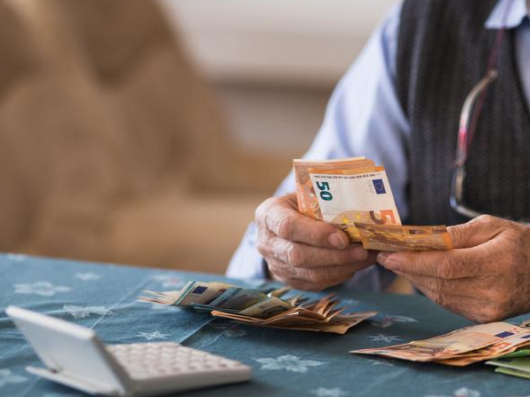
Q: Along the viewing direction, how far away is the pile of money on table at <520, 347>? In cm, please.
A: Roughly 104.9 centimetres.
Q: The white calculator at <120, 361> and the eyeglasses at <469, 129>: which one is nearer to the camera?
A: The white calculator.
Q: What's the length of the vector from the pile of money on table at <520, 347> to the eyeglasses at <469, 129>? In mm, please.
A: Roughly 405 millimetres.
